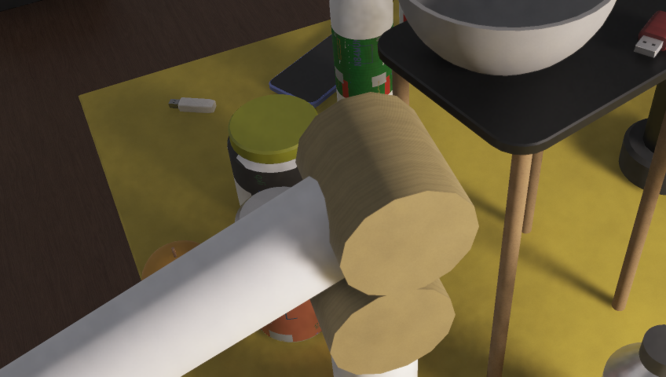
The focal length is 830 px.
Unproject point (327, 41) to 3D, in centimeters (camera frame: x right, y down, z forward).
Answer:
(-0.7, -17.1, 96.4)

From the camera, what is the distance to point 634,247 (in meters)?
0.626

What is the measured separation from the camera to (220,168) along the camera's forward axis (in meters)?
0.836

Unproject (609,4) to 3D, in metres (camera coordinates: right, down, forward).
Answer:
(0.144, -0.096, 0.432)

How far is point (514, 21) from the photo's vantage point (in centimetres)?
50.7

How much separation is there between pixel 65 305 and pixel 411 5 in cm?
146.1

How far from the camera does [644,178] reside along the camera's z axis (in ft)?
2.500

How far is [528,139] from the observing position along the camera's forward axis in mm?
437

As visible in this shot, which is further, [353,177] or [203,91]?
[203,91]

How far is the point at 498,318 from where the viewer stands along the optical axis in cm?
55.7

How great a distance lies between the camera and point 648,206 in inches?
23.37

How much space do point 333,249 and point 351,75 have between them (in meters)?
0.434

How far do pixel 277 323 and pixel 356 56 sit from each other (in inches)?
10.88

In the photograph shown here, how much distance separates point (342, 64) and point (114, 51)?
1705 millimetres

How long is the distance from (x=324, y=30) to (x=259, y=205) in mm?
424

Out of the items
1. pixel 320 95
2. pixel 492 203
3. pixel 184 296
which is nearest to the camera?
pixel 184 296

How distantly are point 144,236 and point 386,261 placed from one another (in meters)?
0.426

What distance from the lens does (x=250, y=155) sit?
0.715 m

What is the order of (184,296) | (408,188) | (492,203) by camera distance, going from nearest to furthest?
(408,188), (184,296), (492,203)

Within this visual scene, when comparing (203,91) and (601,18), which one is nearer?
(601,18)

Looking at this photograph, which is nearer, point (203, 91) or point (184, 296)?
point (184, 296)

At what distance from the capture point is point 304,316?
25.83 inches

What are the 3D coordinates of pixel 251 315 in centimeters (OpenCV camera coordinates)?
(-4.1, 6.4, 41.7)
